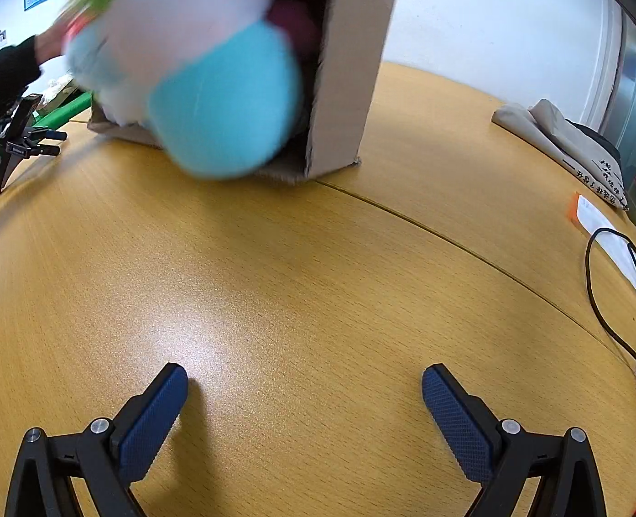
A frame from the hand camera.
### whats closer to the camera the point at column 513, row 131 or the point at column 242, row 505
The point at column 242, row 505.

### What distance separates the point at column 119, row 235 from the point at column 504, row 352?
Approx. 11.0in.

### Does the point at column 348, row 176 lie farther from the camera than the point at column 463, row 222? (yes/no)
Yes.

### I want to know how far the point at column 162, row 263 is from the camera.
Approx. 6.4in.

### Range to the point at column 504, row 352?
Approx. 5.0in.

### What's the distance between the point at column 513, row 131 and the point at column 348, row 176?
Approx. 15.8in.

